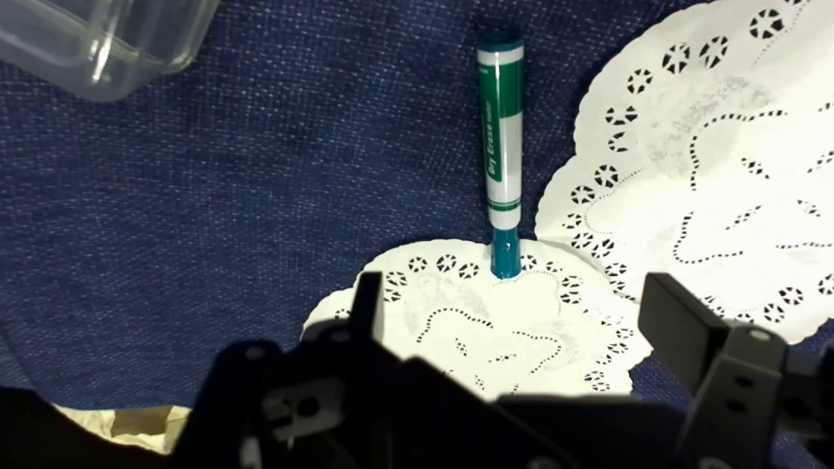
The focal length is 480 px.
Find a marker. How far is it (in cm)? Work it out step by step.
Position in the image: (505, 156)
Opposite edges: (484, 155), (521, 155)
Size in the image = 521 − 484 = 37 px
True size ≈ 1.8 cm
Distance from the camera = focal length × true size ÷ size in the image = 480 × 1.8 ÷ 37 = 23.4 cm
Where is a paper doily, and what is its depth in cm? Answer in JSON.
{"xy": [482, 319], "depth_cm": 31.5}
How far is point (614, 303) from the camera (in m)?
0.309
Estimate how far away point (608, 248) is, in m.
0.281
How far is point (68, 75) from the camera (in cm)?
15.6
